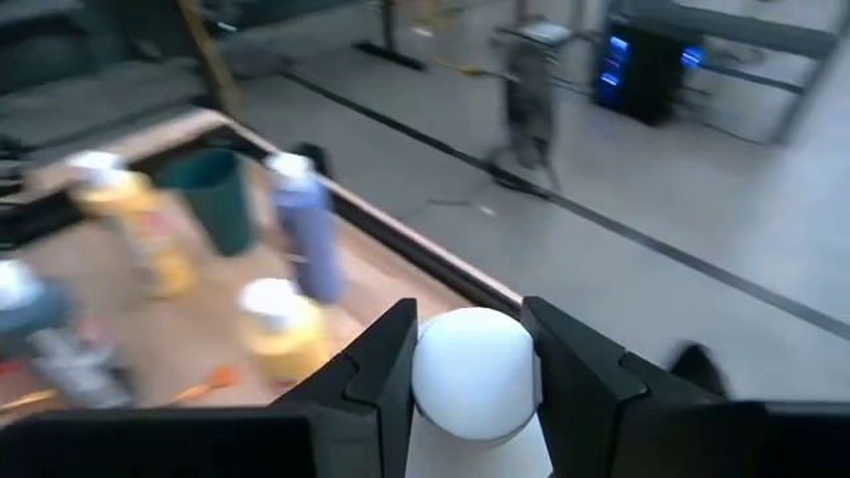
* **the small purple bottle width, estimated:** 47 mm.
* **the white cap at <473, 380> → the small purple bottle at <299, 197> length:** 323 mm.
* **depth to the small purple bottle:** 376 mm.
